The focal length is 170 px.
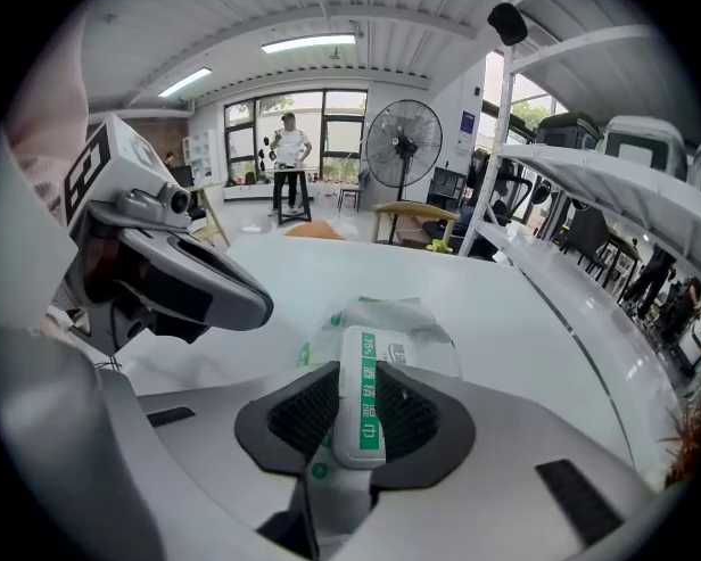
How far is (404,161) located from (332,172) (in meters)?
2.70

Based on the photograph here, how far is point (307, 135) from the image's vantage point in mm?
3056

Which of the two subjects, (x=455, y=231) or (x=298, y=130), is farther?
(x=298, y=130)

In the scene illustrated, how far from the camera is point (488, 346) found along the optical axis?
0.540 feet

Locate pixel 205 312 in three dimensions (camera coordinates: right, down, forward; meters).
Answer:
(-0.079, 0.017, 0.077)

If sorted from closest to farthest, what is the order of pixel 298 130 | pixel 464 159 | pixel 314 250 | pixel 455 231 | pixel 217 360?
pixel 217 360 → pixel 314 250 → pixel 455 231 → pixel 298 130 → pixel 464 159

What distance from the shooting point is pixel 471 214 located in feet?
3.42

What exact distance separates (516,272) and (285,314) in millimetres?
498

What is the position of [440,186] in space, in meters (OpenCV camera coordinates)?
(1.876, -1.981, 3.049)

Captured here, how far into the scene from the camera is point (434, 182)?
9.900ft

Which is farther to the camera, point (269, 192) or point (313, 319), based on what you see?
point (269, 192)

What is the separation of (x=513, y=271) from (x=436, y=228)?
3.341 feet

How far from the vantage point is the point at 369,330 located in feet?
0.44

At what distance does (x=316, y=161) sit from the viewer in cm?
336.6

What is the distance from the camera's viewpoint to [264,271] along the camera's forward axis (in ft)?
0.85

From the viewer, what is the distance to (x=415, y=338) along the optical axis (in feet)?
0.44

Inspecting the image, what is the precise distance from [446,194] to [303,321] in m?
4.08
